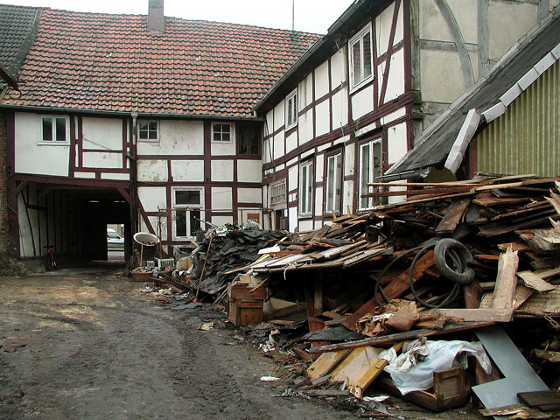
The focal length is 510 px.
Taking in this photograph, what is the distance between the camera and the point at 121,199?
26.3m

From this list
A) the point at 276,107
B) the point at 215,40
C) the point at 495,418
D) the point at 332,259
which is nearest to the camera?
the point at 495,418

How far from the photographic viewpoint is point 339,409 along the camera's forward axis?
200 inches

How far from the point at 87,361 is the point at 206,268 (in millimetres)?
6247

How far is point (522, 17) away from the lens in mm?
10148

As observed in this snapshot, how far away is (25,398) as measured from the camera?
5.43m

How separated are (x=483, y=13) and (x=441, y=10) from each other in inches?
36.0

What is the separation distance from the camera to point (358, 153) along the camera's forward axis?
464 inches

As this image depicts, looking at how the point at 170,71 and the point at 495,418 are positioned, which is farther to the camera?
the point at 170,71

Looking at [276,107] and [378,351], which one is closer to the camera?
[378,351]

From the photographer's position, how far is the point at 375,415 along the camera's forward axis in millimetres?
4871

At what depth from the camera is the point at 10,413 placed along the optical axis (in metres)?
4.98

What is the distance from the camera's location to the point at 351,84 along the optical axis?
12.1 m

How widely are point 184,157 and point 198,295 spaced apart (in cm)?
857

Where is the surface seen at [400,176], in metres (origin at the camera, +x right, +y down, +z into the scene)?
(2.02, -0.57, 8.55)

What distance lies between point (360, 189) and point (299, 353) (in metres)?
5.48

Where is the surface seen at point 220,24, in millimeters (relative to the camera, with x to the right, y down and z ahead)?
(-2892, -8931, 24531)

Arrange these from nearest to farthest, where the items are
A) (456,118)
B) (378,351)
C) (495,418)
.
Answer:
1. (495,418)
2. (378,351)
3. (456,118)

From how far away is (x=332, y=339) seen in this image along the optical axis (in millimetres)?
6293

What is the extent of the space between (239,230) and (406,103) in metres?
6.06

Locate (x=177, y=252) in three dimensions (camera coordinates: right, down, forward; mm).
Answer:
(-3761, 1552, 18594)

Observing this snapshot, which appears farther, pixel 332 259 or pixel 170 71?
pixel 170 71

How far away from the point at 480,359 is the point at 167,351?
15.1 ft
